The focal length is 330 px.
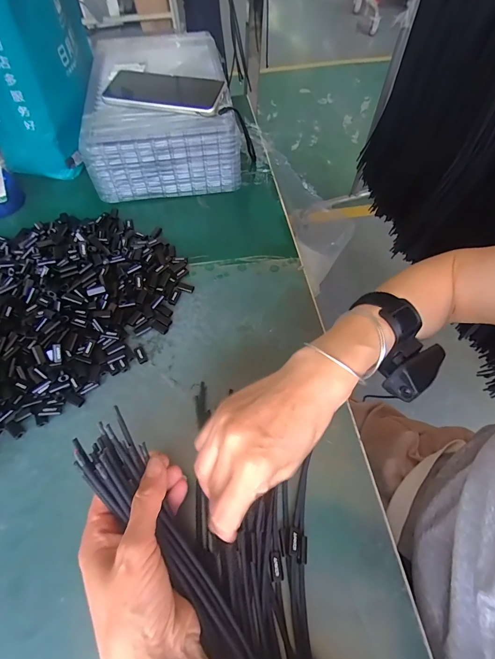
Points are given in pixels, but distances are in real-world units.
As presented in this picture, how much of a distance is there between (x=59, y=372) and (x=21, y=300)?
97 mm

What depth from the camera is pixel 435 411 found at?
42.07 inches

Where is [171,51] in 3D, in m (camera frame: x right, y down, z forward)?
(-0.127, -0.464, 0.549)

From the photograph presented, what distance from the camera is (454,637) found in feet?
0.78

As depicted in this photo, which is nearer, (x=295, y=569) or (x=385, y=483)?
(x=295, y=569)

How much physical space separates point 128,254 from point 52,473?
255 mm

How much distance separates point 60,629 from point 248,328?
296 millimetres

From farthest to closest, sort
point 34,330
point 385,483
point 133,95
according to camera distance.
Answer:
point 133,95
point 385,483
point 34,330

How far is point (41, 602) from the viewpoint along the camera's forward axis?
253 millimetres

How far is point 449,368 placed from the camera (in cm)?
104.1

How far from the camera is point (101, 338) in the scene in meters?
0.36

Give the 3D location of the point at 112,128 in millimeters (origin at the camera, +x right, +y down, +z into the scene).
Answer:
(-178, -263, 432)

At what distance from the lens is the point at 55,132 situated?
0.47m

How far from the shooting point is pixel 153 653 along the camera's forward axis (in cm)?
17.9

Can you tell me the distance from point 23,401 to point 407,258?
0.86 m

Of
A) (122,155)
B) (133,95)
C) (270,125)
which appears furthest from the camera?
(270,125)

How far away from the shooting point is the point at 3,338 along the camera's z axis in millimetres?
339

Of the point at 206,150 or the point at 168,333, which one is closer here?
the point at 168,333

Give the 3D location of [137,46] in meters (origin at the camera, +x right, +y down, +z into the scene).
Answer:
(-0.185, -0.477, 0.556)

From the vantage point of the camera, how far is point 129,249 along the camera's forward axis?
16.70 inches

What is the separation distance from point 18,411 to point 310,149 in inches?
79.77

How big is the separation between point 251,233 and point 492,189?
20.01 inches

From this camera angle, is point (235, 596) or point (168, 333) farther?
point (168, 333)
